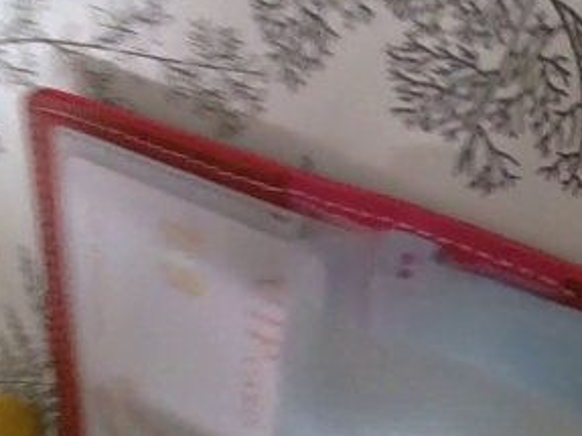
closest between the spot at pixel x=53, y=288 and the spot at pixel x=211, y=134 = spot at pixel x=211, y=134
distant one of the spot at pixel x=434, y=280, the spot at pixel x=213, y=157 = spot at pixel x=213, y=157
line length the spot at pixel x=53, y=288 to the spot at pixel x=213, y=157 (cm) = 6.3
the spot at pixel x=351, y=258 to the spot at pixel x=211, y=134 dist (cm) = 3.3
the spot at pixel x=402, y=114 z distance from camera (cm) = 10.5
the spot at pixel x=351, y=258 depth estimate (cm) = 11.2
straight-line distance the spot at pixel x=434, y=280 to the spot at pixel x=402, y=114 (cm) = 2.2
